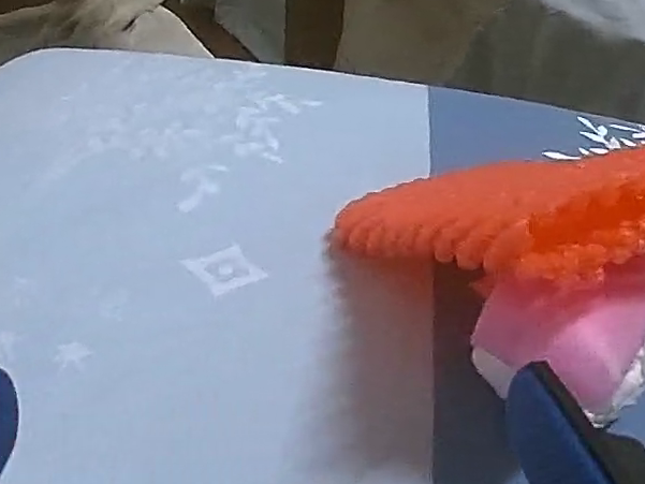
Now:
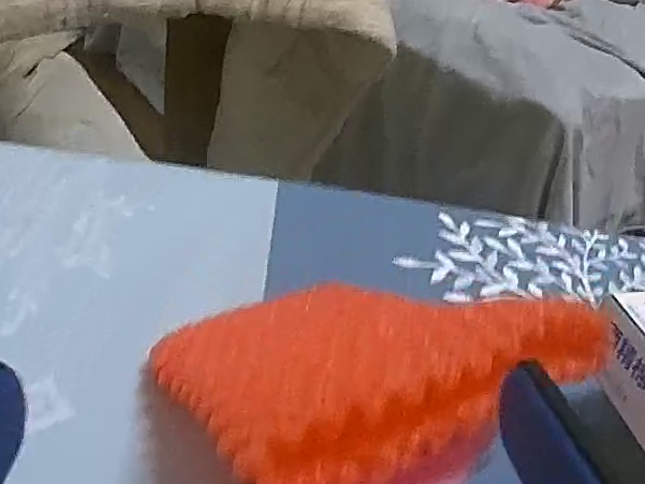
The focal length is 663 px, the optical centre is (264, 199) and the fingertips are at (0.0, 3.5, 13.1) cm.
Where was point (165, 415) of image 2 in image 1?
[360, 273]
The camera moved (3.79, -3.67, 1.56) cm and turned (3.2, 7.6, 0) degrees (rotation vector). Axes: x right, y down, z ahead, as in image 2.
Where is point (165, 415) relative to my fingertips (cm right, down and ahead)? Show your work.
Same point in image 1: (360, 273)
Lens distortion: small
Corrected for the turn = (360, 273) rotated by (-3.2, -7.6, 0) degrees = (272, 310)
Shift in x = 272 - 165 = 107 px
Pixels from centre = 272 - 264 = 8 px
Depth = (focal length · move right - pixels from centre · move ahead) / shift = (663 · 3.79 - 8 · 1.56) / 107 = (2512.77 - 12.48) / 107 = 2500.29 / 107 = 23.4 cm
Right of the camera ≈ -3.6 cm
Down from the camera ≈ 8.0 cm
Offset = (right, down, depth) - fingertips = (-3.6, 8.0, 23.4) - (0.0, 3.5, 13.1) = (-3.6, 4.5, 10.3) cm
Between the fingers? no
